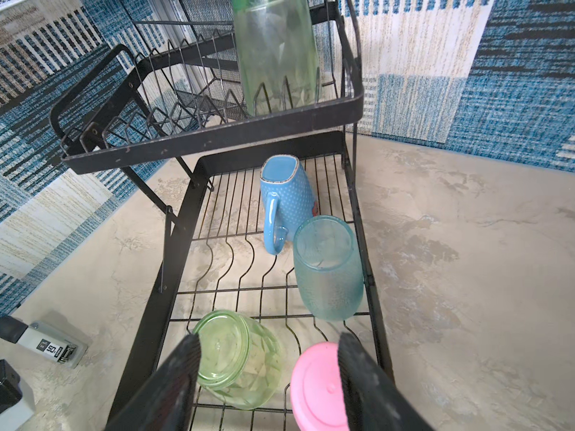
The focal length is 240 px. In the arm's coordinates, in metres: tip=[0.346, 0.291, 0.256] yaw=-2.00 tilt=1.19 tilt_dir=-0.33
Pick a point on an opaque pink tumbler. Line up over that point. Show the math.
Opaque pink tumbler: at (316, 380)
Going straight down, the gripper lands at: (308, 393)
Offset right in the picture ≈ 0.008 m
Offset up in the picture ≈ 0.007 m
Picture right, in the arm's axes = (cos(yaw), sin(yaw)) = (cos(-2.00), sin(-2.00)) = (-0.416, -0.909)
Picture up, in the arm's axes = (-sin(yaw), cos(yaw)) = (0.909, -0.416)
Move = offset right * picture right + offset up * picture up = 0.008 * (-0.416, -0.909) + 0.007 * (0.909, -0.416) = (0.003, -0.010) m
Target = tip + move = (0.346, 0.291) + (0.003, -0.010) = (0.349, 0.281) m
Distance to move = sqrt(0.003^2 + (-0.010)^2) = 0.010 m
Lined up before the move (within 0.02 m)? 0.010 < 0.02, so yes
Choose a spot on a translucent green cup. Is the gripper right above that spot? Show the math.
Translucent green cup: at (239, 373)
Going straight down, the gripper lands at: (308, 393)
Offset right in the picture ≈ -0.063 m
Offset up in the picture ≈ 0.018 m
Picture right, in the arm's axes = (cos(yaw), sin(yaw)) = (cos(-2.00), sin(-2.00)) = (-0.416, -0.909)
Picture up, in the arm's axes = (-sin(yaw), cos(yaw)) = (0.909, -0.416)
Move = offset right * picture right + offset up * picture up = -0.063 * (-0.416, -0.909) + 0.018 * (0.909, -0.416) = (0.043, 0.050) m
Target = tip + move = (0.346, 0.291) + (0.043, 0.050) = (0.389, 0.341) m
Distance to move = sqrt(0.043^2 + 0.050^2) = 0.066 m
Lined up (within 0.02 m)? 0.066 >= 0.02, so no
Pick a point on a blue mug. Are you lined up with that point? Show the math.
Blue mug: at (289, 201)
Going straight down, the gripper lands at: (308, 393)
Offset right in the picture ≈ -0.006 m
Offset up in the picture ≈ 0.198 m
Picture right, in the arm's axes = (cos(yaw), sin(yaw)) = (cos(-2.00), sin(-2.00)) = (-0.416, -0.909)
Picture up, in the arm's axes = (-sin(yaw), cos(yaw)) = (0.909, -0.416)
Move = offset right * picture right + offset up * picture up = -0.006 * (-0.416, -0.909) + 0.198 * (0.909, -0.416) = (0.182, -0.077) m
Target = tip + move = (0.346, 0.291) + (0.182, -0.077) = (0.528, 0.214) m
Distance to move = sqrt(0.182^2 + (-0.077)^2) = 0.198 m
Lined up (within 0.02 m)? 0.198 >= 0.02, so no
